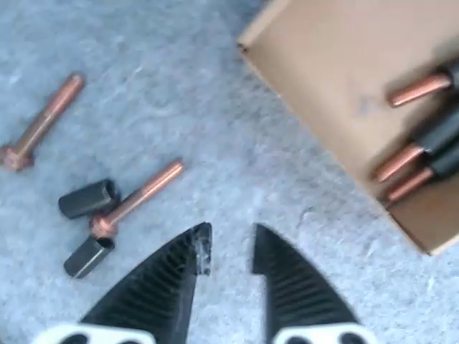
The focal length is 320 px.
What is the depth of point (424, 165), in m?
0.20
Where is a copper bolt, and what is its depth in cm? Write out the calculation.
Location: (102, 225)
Endpoints: (93, 233), (181, 172)
Apparent size = √((181 − 93)² + (233 − 172)²) = 107 px
Real size ≈ 7.0 cm
Depth = focal length × real size ÷ apparent size = 320 × 7.0 ÷ 107 = 20.9 cm
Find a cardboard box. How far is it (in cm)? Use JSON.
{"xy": [332, 55], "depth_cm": 18.6}
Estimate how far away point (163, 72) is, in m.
0.19
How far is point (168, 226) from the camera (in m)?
0.22
